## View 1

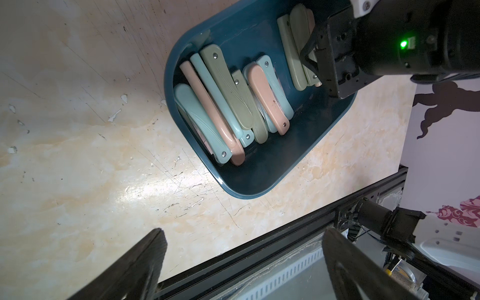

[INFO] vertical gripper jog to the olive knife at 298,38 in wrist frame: 4.2 inches up
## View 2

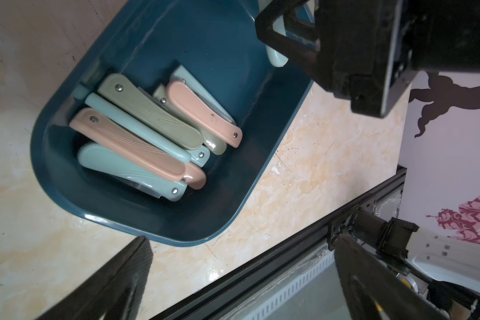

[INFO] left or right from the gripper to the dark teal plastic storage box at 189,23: left
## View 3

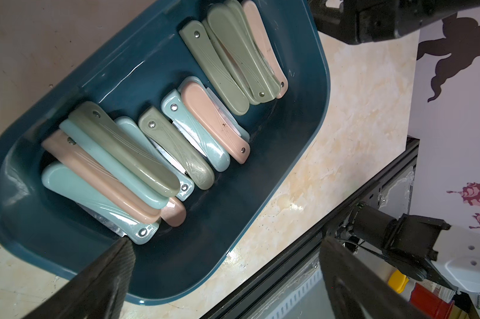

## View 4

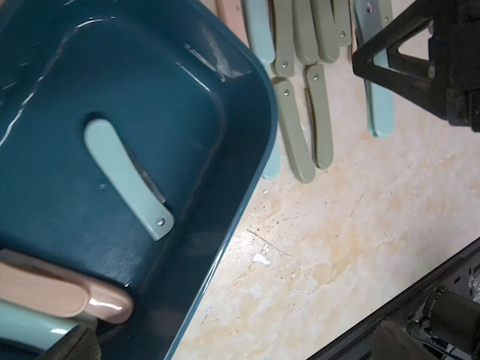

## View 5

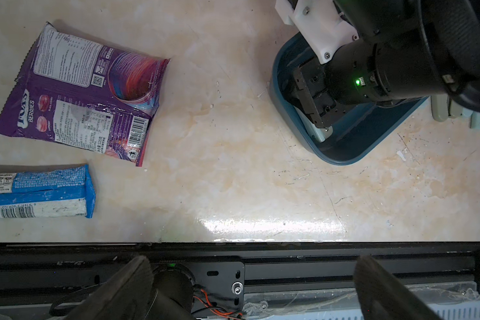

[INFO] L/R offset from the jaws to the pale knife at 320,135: 3.9 inches right
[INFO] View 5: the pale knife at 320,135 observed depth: 11.9 inches
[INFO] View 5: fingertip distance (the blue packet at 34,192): 11.7 inches
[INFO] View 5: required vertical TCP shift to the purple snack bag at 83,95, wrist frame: 1.0 inches up
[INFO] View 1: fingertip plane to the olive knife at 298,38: 7.9 inches
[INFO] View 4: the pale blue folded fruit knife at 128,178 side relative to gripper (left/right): left
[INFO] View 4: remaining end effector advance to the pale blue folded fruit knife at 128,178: 5.2 inches
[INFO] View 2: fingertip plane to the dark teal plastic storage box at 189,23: 6.3 inches
